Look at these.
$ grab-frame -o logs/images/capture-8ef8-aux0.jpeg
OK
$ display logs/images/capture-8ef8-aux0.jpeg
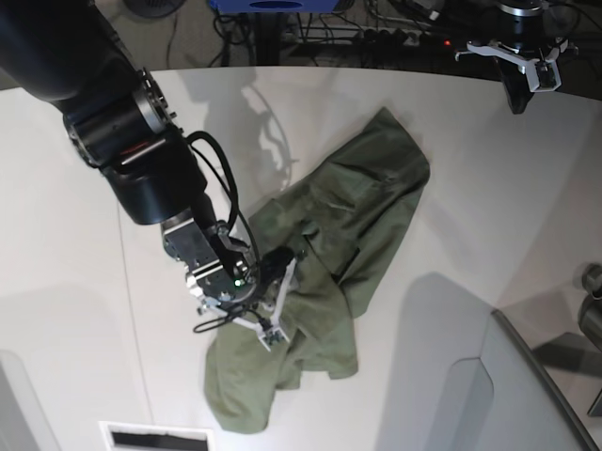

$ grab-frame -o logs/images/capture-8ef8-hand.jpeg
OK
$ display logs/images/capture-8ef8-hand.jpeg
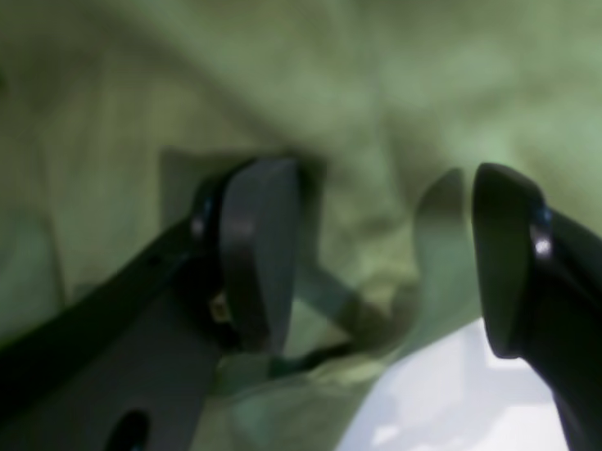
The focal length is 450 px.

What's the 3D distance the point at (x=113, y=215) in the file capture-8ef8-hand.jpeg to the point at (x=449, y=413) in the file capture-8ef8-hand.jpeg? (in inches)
5
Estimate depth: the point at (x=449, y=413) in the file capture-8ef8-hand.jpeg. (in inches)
6
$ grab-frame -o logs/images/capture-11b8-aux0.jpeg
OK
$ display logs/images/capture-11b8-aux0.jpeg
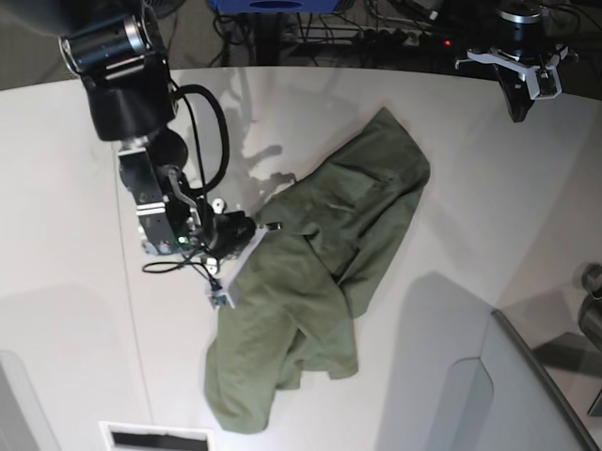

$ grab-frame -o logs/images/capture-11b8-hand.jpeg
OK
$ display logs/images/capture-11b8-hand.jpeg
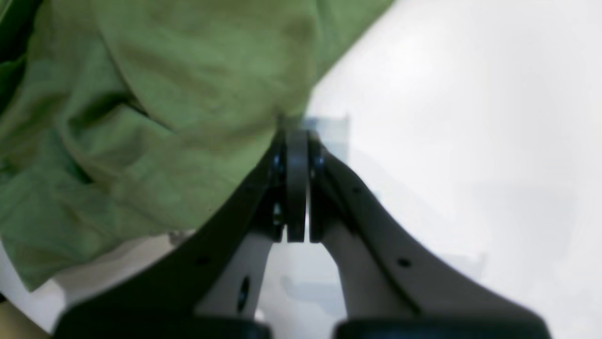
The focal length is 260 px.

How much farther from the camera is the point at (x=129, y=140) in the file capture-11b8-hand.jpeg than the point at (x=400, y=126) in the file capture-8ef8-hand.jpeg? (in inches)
1
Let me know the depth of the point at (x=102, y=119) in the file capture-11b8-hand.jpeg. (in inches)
6
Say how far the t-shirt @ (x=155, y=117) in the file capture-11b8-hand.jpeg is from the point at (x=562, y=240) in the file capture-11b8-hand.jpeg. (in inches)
8
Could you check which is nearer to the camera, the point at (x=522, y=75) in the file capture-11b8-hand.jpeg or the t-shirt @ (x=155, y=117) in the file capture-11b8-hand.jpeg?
point at (x=522, y=75) in the file capture-11b8-hand.jpeg
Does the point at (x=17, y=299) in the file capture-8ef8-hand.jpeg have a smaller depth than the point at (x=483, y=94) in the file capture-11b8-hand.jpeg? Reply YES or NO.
NO
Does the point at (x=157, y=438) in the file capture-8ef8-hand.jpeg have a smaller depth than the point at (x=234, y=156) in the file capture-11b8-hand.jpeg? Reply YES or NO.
YES
